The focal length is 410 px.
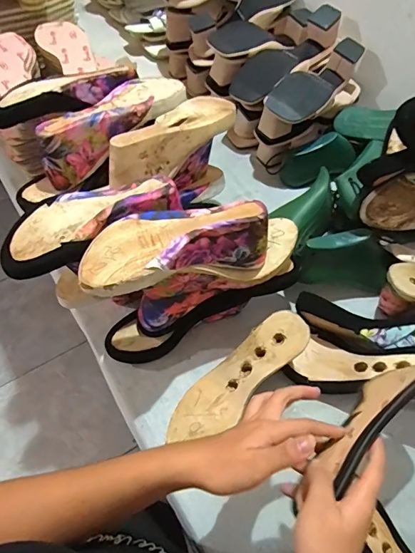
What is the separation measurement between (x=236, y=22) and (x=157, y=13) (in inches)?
10.76

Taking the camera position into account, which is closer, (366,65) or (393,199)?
(393,199)

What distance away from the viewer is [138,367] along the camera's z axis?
0.594m

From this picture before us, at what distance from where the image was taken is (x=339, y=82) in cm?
79.2

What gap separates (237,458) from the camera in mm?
325

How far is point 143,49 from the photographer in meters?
1.042

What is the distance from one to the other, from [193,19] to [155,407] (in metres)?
0.798

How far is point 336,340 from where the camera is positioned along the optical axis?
60.5 centimetres

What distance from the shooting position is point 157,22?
3.272ft

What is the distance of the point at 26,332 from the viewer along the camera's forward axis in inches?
60.81

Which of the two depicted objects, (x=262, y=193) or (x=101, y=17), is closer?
(x=262, y=193)

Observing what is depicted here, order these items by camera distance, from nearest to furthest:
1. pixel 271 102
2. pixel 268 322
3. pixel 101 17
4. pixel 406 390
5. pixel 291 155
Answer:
pixel 406 390, pixel 268 322, pixel 271 102, pixel 291 155, pixel 101 17

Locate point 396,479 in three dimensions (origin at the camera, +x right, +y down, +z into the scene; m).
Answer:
(0.242, 0.261, 0.522)

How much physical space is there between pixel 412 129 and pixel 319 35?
41.1cm

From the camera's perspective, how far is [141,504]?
33.1 cm

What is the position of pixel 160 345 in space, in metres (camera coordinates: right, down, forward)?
(-0.069, 0.103, 0.606)

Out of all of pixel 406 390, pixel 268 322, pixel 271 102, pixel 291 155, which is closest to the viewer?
pixel 406 390

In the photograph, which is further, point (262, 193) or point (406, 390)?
point (262, 193)

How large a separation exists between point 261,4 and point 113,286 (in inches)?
30.36

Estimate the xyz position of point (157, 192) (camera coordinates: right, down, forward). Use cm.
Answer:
(-6.1, -10.2, 49.4)

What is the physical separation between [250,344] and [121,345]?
0.189 metres

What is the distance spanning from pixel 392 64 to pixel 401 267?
41.5cm

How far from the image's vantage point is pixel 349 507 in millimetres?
320
